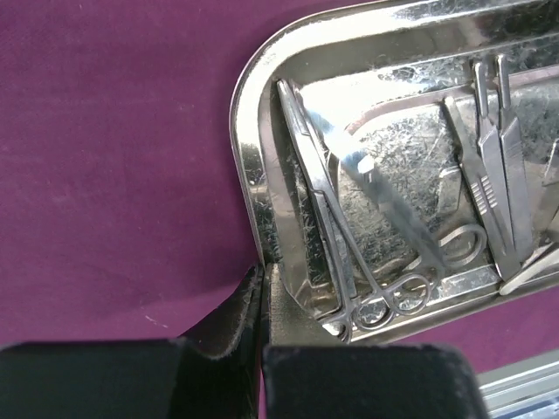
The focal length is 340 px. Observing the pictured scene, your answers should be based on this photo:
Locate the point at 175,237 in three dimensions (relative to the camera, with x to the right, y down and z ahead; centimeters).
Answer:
(-4.3, 1.0, 13.5)

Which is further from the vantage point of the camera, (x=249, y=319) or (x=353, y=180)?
(x=353, y=180)

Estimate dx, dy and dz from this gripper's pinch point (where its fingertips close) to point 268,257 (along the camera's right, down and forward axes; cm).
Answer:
(0.1, -0.5, -0.4)

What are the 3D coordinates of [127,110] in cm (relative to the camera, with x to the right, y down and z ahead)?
(-5.0, -3.3, 10.8)

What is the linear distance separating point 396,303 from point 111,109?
0.156 m

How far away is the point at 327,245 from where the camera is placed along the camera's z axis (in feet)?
0.493

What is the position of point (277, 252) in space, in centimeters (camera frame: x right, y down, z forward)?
(-0.3, 1.7, 14.5)

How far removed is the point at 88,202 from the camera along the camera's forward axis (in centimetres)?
11.9

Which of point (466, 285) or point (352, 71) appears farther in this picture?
point (466, 285)

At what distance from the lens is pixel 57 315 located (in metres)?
0.139

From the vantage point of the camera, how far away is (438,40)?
118 mm

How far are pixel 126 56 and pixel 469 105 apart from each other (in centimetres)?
12.5

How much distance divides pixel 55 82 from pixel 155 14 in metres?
0.036

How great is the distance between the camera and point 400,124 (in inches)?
5.16

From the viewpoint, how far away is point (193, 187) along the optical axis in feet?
0.414

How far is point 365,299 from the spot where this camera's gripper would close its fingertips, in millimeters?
56

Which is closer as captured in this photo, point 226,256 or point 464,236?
point 226,256

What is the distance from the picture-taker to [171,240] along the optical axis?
13.5cm

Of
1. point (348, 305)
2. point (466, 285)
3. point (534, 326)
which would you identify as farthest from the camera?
point (534, 326)

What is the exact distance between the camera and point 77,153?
0.111m

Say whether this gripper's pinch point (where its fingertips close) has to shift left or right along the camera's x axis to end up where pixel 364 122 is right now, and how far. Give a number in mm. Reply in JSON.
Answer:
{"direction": "right", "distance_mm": 38}

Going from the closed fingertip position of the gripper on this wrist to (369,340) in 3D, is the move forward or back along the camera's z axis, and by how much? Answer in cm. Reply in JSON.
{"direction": "forward", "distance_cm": 3.6}

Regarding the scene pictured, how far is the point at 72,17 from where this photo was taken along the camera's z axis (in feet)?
0.306

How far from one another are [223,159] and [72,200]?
0.054 m

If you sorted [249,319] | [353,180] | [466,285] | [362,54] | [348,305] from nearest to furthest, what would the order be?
[249,319] < [362,54] < [353,180] < [348,305] < [466,285]

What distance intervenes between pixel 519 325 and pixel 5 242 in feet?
0.948
